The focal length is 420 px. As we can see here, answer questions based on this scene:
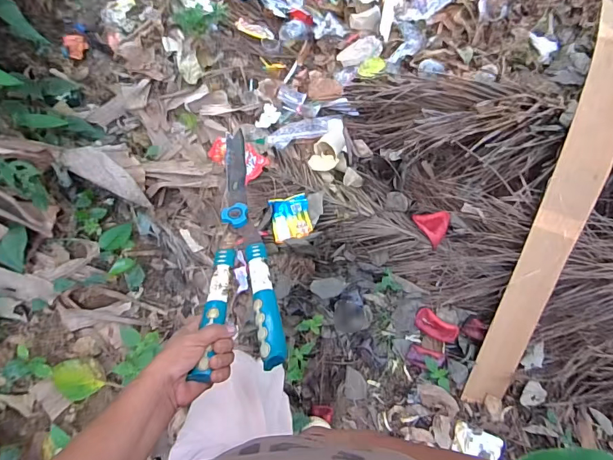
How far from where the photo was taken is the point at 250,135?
1.54 meters

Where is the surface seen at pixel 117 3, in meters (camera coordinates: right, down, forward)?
(-0.719, -0.864, 1.690)

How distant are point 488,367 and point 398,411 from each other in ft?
1.04

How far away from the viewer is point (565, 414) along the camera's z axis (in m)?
1.27

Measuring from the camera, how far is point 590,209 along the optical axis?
1168 millimetres

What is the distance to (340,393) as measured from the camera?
50.24 inches

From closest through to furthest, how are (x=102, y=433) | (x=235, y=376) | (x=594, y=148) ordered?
(x=102, y=433)
(x=235, y=376)
(x=594, y=148)

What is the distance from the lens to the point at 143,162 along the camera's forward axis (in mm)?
1410

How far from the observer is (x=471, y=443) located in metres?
1.25

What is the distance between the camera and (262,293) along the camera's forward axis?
55.7cm

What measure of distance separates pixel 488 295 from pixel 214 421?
1.02m

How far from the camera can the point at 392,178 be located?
4.650 feet

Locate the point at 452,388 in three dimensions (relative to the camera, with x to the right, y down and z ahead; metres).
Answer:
(0.475, 0.514, 1.297)

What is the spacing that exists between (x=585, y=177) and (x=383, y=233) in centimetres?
61.0

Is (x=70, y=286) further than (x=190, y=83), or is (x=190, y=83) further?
(x=190, y=83)

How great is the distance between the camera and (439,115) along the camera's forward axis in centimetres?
141.4

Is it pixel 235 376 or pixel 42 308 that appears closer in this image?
pixel 235 376

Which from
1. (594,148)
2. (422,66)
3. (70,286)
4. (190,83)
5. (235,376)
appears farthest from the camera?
(190,83)

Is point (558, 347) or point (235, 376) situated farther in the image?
point (558, 347)

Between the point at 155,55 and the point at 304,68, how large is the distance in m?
0.55

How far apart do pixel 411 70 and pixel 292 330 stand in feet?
3.19

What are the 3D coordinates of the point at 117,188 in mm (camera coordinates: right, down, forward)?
(-574, -123, 1319)

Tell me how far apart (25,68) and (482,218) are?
62.94 inches
